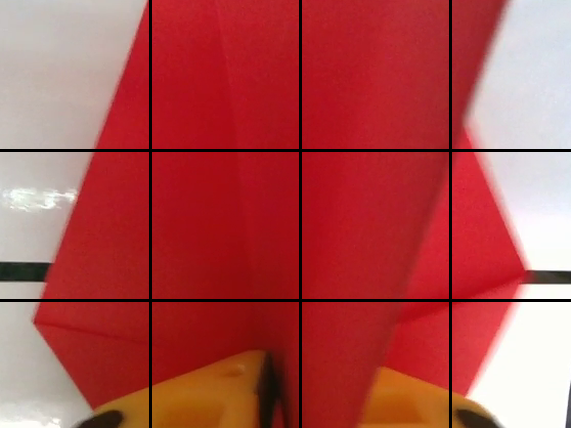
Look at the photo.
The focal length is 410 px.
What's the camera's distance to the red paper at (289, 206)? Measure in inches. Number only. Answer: 3.2
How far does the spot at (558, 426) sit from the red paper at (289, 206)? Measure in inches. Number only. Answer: 4.4
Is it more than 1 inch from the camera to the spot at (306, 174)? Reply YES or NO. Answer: YES
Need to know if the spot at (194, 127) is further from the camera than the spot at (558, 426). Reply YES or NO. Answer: NO
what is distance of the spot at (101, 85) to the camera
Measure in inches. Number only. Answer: 3.1
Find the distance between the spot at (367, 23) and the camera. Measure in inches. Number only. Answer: 2.8
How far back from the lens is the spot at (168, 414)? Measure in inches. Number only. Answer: 2.6
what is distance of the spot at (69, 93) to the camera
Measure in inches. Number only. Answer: 3.0
